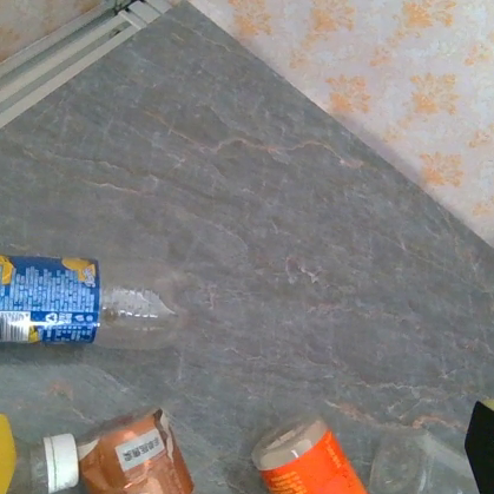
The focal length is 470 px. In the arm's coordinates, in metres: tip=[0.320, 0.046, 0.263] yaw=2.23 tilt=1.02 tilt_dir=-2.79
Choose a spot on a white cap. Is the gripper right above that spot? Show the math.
White cap: at (61, 453)
Going straight down, the gripper lands at: (79, 472)
Gap right in the image ≈ -0.011 m
Gap up in the image ≈ 0.010 m
Image right, in the arm's axes = (cos(yaw), sin(yaw)) = (cos(2.23), sin(2.23)) = (-0.612, 0.790)
Image up, in the arm's axes = (-sin(yaw), cos(yaw)) = (-0.790, -0.612)
Move = gap right × image right + gap up × image up = -0.011 × (-0.612, 0.790) + 0.010 × (-0.790, -0.612) = (-0.001, -0.015) m
Target = tip + move = (0.320, 0.046) + (-0.001, -0.015) = (0.319, 0.031) m
Distance to move = √((-0.001)² + (-0.015)²) = 0.015 m
Lined up (within 0.02 m)? 0.015 < 0.02, so yes
